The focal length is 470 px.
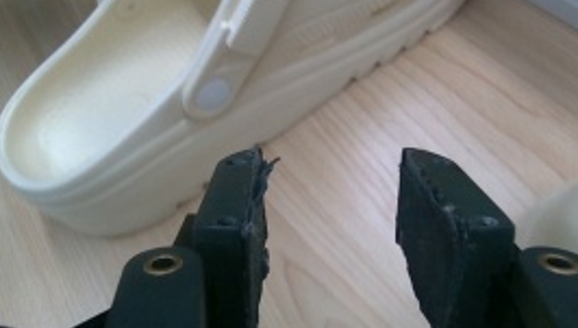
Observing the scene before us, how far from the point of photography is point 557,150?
19.9cm

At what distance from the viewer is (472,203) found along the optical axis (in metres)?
0.081

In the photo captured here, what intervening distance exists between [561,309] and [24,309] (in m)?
0.236

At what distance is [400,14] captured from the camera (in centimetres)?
22.1

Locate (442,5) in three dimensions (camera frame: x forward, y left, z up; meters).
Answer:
(0.232, -0.076, 0.079)

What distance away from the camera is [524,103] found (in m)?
0.213

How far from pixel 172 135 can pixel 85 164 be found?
36 mm

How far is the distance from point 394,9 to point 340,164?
2.97 inches

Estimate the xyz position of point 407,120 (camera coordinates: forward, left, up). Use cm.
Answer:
(22.3, -5.6, 2.1)

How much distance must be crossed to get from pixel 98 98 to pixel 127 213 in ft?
0.195

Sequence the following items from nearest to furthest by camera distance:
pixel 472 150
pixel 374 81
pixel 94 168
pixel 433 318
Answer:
pixel 433 318 → pixel 94 168 → pixel 472 150 → pixel 374 81

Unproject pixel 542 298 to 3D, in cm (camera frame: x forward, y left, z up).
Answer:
(6.4, -3.5, -1.8)

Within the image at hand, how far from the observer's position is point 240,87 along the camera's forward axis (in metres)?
0.196

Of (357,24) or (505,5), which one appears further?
(505,5)

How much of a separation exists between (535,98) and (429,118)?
4.8cm

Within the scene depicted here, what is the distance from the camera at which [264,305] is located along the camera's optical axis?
0.199 m

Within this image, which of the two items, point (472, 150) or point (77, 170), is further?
point (472, 150)

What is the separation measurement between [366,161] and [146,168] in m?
0.097

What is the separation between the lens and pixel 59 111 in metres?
0.225

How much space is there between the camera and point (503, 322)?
0.076 m

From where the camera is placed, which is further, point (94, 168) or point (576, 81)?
point (576, 81)

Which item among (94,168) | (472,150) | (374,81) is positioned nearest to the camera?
(94,168)

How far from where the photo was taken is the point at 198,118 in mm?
193
